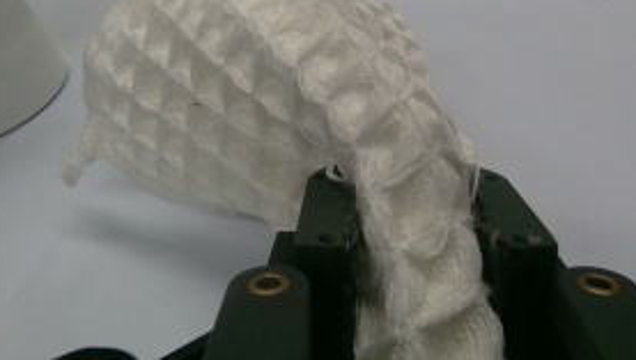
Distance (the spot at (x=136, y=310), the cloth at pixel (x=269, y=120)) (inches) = 3.2
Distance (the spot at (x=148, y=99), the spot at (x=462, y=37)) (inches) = 6.0
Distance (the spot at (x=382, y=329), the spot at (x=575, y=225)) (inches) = 3.8
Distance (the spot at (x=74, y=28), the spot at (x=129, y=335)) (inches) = 8.9
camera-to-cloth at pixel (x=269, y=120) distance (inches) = 4.6
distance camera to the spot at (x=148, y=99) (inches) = 5.4
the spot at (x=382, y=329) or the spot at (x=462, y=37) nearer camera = spot at (x=382, y=329)
